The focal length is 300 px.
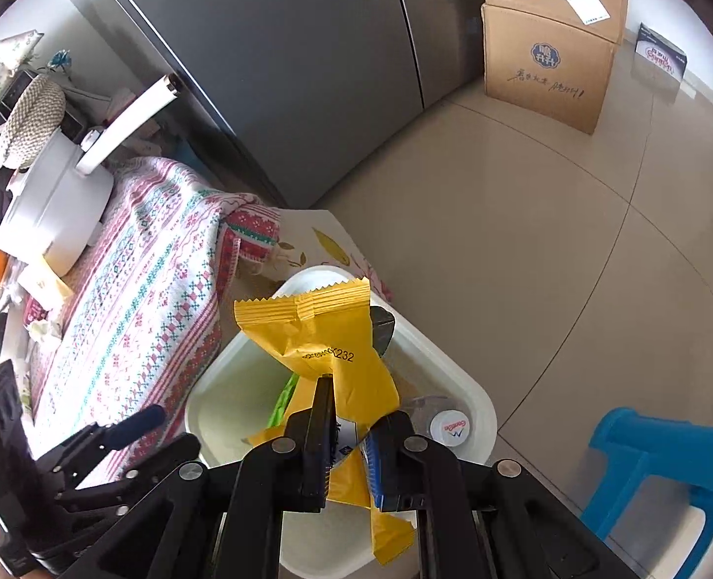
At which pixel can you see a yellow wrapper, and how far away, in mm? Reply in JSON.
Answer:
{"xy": [327, 331], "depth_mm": 95}

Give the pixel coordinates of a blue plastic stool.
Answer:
(642,460)

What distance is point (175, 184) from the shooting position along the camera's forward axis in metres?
0.320

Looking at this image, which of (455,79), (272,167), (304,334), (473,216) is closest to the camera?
(304,334)

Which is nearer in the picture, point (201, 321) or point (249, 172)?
point (201, 321)

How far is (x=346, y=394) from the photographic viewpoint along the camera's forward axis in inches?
3.41

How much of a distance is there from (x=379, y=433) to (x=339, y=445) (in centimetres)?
1.6

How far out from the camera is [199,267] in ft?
0.755

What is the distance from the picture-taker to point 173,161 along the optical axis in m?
0.355

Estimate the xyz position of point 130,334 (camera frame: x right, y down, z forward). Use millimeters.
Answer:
(-228, 42, 242)

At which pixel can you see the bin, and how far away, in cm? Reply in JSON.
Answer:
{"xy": [437, 372], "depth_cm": 22.5}

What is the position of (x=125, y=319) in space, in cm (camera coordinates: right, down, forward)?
(-24.4, 2.7, 25.3)

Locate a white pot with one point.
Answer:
(56,199)

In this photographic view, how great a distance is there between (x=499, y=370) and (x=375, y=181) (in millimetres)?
449

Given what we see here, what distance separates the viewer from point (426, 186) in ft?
1.944

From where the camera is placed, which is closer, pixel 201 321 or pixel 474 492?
pixel 474 492

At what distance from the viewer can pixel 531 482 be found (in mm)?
54

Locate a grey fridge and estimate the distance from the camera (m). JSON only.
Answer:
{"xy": [272, 61], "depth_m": 0.332}

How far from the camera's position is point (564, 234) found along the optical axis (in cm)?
48.3

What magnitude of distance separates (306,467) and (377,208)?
0.574 meters

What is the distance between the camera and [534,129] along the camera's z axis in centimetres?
59.0

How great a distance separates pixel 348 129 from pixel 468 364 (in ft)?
1.538
